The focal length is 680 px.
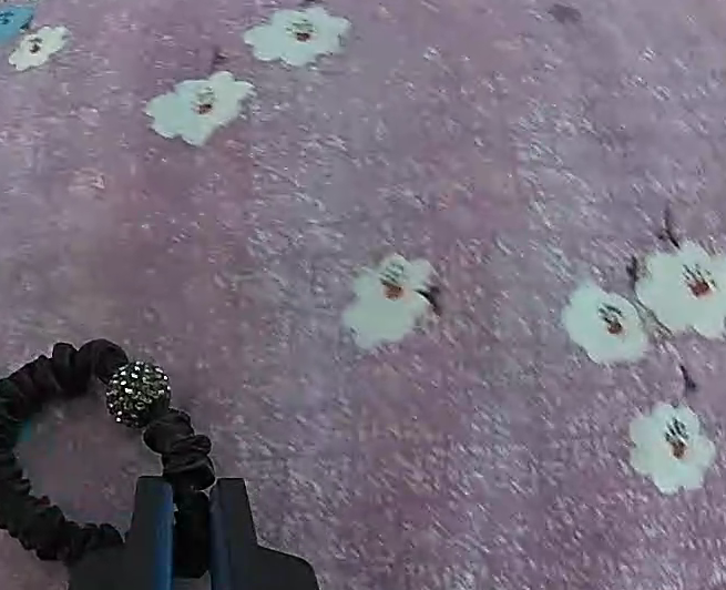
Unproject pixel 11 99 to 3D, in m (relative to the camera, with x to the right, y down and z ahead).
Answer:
(-0.103, -0.061, 0.179)

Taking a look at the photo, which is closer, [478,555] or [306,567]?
[306,567]

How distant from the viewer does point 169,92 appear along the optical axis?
6.81 inches

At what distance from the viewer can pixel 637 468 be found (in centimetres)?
12.5

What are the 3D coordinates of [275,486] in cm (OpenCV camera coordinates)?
(-1.6, 3.7, 12.9)

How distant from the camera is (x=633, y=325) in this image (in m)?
0.14

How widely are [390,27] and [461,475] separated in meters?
0.12

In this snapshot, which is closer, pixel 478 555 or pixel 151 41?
pixel 478 555

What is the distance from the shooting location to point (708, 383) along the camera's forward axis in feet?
0.43

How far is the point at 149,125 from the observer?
6.63 inches

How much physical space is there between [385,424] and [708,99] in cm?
12.1

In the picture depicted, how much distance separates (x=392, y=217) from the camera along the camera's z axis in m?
0.15

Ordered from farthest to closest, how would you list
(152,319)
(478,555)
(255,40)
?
1. (255,40)
2. (152,319)
3. (478,555)

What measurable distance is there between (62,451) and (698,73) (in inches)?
7.33

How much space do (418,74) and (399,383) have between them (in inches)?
3.15

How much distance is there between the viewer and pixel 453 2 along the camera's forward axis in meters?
0.18

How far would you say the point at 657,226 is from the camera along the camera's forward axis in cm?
14.6

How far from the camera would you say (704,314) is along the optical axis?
0.14m

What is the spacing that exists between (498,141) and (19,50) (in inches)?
5.90

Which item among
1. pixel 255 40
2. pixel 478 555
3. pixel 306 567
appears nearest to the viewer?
pixel 306 567

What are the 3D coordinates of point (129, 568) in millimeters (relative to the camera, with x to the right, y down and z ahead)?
(-31, 39, 86)

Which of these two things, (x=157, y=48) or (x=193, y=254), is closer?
(x=193, y=254)

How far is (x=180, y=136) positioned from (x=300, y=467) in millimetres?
89
